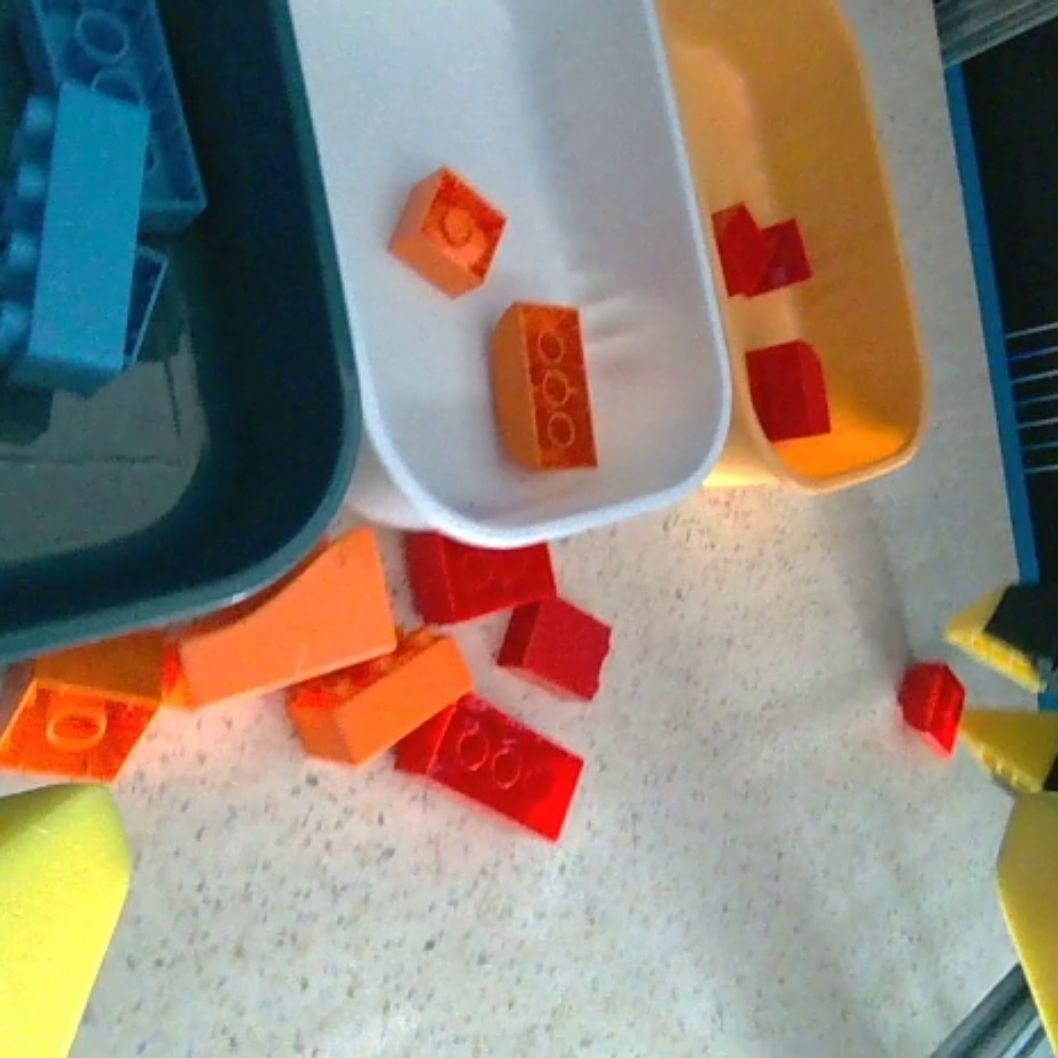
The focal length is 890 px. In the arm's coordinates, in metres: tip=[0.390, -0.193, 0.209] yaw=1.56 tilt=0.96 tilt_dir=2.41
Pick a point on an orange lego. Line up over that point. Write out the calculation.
Orange lego: at (539, 363)
Going straight down, the gripper lands at: (80, 744)
Gap right in the image: about 0.144 m
Gap up in the image: about 0.135 m
Image right, in the arm's axes = (cos(yaw), sin(yaw)) = (cos(1.56), sin(1.56)) = (0.011, 1.000)
Image up, in the arm's axes = (-sin(yaw), cos(yaw)) = (-1.000, 0.011)
Move = gap right * image right + gap up * image up = 0.144 * (0.011, 1.000) + 0.135 * (-1.000, 0.011) = (-0.133, 0.145) m
New position = tip + move = (0.390, -0.193) + (-0.133, 0.145) = (0.257, -0.048) m
Length of the move = sqrt((-0.133)^2 + 0.145^2) = 0.197 m
Lined up before the move (within 0.02 m)? 0.197 >= 0.02, so no
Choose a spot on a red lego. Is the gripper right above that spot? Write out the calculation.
Red lego: at (473, 749)
Going straight down, the gripper lands at: (80, 744)
Gap right in the image: about 0.120 m
Gap up in the image: about -0.006 m
Image right, in the arm's axes = (cos(yaw), sin(yaw)) = (cos(1.56), sin(1.56)) = (0.011, 1.000)
Image up, in the arm's axes = (-sin(yaw), cos(yaw)) = (-1.000, 0.011)
Move = gap right * image right + gap up * image up = 0.120 * (0.011, 1.000) + (-0.006) * (-1.000, 0.011) = (0.007, 0.120) m
New position = tip + move = (0.390, -0.193) + (0.007, 0.120) = (0.397, -0.073) m
Length of the move = sqrt(0.007^2 + 0.120^2) = 0.120 m
Lined up (within 0.02 m)? 0.120 >= 0.02, so no
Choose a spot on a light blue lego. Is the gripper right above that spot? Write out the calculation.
Light blue lego: at (87, 26)
Going straight down, the gripper lands at: (80, 744)
Gap right in the image: about -0.021 m
Gap up in the image: about 0.189 m
Image right, in the arm's axes = (cos(yaw), sin(yaw)) = (cos(1.56), sin(1.56)) = (0.011, 1.000)
Image up, in the arm's axes = (-sin(yaw), cos(yaw)) = (-1.000, 0.011)
Move = gap right * image right + gap up * image up = -0.021 * (0.011, 1.000) + 0.189 * (-1.000, 0.011) = (-0.189, -0.019) m
New position = tip + move = (0.390, -0.193) + (-0.189, -0.019) = (0.201, -0.212) m
Length of the move = sqrt((-0.189)^2 + (-0.019)^2) = 0.190 m
Lined up (within 0.02 m)? 0.190 >= 0.02, so no
